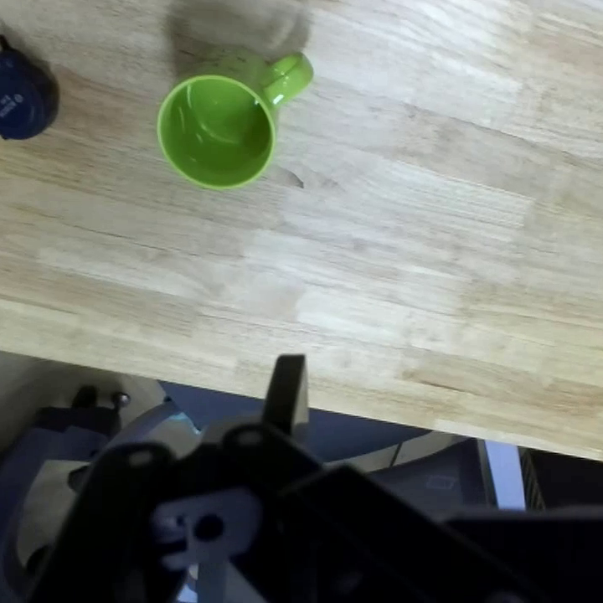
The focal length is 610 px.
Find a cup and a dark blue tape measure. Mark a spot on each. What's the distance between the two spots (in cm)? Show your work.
Cup: pixel (217, 126), depth ≈ 52.8 cm
Dark blue tape measure: pixel (8, 93), depth ≈ 48.5 cm
Difference across the image ≈ 15.5 cm
Depth difference = 52.8 − 48.5 = 4.3 cm
Straight-line distance = √(difference across the image² + depth difference²) = √(15.5² + 4.3²) = 16.1 cm
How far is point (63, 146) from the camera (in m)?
0.55
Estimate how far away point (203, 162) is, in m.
0.49
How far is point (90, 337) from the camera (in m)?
0.67
